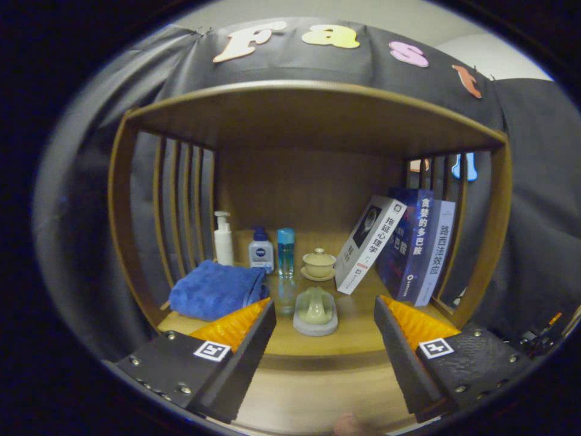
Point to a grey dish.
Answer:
(315, 329)

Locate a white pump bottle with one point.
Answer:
(223, 239)

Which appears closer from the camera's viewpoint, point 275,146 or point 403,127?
point 403,127

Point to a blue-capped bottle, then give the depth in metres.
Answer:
(261, 249), 0.483 metres

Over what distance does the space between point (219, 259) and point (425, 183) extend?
554mm

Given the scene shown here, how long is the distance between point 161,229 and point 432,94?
0.928 m

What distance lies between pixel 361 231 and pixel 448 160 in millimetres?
276

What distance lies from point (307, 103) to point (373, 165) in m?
0.359

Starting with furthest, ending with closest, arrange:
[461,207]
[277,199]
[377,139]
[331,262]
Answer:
[277,199]
[331,262]
[377,139]
[461,207]

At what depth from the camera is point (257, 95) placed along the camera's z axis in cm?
18.7

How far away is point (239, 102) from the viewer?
0.657 feet

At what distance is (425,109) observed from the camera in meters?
0.158

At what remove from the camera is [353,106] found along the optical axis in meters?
0.200

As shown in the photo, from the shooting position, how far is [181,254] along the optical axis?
0.354m

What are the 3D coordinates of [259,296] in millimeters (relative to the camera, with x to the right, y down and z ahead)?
(-58, 151, 313)

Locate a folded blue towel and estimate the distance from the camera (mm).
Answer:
(213,297), 293 mm

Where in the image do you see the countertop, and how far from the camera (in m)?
[353,339], 0.249 m

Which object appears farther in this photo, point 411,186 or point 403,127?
point 411,186

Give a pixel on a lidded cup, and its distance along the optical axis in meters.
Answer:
(319, 263), 0.443 meters

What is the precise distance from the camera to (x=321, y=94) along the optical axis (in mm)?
178

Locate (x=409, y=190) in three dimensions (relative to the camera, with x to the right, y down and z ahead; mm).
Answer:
(228, -65, 332)

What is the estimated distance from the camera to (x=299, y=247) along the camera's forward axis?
0.552 metres

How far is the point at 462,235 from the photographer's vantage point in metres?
0.559
